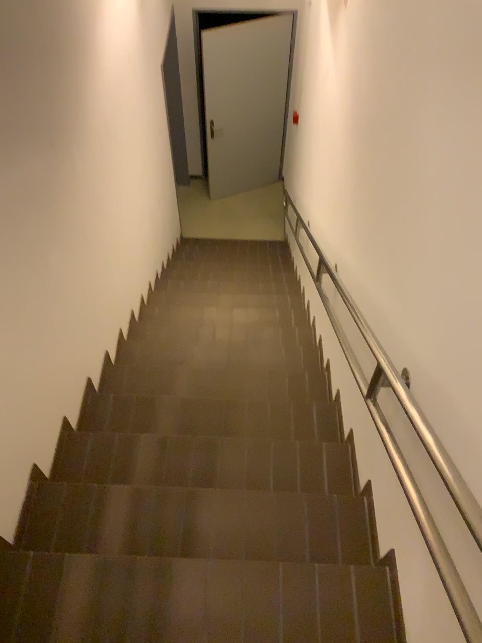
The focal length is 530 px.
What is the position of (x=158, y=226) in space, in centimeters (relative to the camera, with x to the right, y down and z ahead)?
(-65, -71, 426)

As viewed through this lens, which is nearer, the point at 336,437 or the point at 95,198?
the point at 336,437

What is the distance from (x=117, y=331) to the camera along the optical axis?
3098 mm

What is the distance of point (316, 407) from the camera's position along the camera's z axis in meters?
2.58

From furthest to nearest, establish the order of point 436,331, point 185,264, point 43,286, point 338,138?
1. point 185,264
2. point 338,138
3. point 43,286
4. point 436,331

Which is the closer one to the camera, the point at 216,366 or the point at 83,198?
the point at 83,198

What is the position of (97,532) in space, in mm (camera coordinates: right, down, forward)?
(-473, 724, 1772)

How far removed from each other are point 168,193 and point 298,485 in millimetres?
3317

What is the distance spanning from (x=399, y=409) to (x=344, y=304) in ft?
2.83

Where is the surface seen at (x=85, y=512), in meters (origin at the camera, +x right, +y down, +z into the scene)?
(-0.53, 0.68, 1.84)

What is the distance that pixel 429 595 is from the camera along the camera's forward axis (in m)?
1.27

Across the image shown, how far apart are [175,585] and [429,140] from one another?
1.40 metres

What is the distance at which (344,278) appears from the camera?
8.13 feet

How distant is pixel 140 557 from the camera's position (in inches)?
63.1

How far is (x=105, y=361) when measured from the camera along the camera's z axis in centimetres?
281

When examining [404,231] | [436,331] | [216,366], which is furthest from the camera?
[216,366]

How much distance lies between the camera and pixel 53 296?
6.62 feet

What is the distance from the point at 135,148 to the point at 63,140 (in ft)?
4.50

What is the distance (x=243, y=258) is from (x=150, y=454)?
305cm

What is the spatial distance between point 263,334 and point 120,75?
1725 millimetres

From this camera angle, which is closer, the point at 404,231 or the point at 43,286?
the point at 404,231

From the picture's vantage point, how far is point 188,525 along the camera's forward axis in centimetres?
181

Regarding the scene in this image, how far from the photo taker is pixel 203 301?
3904mm
